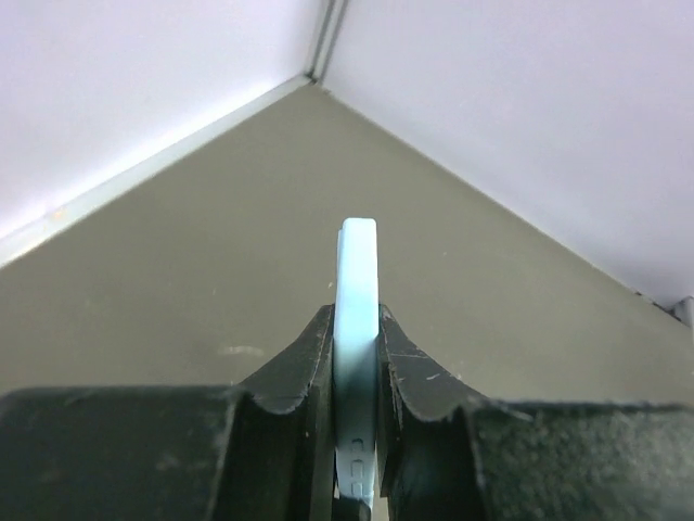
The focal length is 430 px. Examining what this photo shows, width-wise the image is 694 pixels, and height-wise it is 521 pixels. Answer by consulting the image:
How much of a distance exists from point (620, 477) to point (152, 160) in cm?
52.2

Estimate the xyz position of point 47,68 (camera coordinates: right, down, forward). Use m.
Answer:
(-0.233, -0.146, 0.319)

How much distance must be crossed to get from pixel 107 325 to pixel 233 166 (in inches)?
9.51

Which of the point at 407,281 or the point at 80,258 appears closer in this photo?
the point at 80,258

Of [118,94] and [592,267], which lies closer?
[118,94]

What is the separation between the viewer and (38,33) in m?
0.299

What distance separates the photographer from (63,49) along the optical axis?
32.1 cm

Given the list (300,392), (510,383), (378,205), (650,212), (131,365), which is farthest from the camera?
(650,212)

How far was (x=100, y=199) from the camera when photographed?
0.422 m

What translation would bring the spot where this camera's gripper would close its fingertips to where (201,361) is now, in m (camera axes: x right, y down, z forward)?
(-0.131, 0.067, 0.214)

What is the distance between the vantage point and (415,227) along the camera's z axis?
56.2cm

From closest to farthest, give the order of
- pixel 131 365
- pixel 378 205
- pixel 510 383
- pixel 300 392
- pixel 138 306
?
pixel 300 392 < pixel 131 365 < pixel 138 306 < pixel 510 383 < pixel 378 205

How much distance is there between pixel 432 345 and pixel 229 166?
0.317 metres

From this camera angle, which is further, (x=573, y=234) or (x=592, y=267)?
(x=573, y=234)

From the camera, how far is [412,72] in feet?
2.144

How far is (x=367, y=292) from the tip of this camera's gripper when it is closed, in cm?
2.7

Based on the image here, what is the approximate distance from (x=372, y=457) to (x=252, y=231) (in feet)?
1.238

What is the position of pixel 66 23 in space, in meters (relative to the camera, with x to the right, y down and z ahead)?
(-0.213, -0.177, 0.312)

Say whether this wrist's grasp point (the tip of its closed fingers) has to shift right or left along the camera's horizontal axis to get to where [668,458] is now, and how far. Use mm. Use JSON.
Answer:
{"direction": "right", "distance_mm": 22}

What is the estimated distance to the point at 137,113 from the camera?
427 mm

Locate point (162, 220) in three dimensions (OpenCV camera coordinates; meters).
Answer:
(-0.196, -0.041, 0.434)

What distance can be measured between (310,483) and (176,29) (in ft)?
1.509

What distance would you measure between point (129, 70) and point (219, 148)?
15.0 cm

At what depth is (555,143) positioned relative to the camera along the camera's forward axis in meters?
0.628

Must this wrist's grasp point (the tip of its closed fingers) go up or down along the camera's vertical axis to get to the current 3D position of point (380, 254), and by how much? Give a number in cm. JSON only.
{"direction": "up", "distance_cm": 2.7}

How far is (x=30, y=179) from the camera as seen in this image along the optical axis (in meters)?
0.362

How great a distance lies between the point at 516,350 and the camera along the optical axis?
0.494 meters
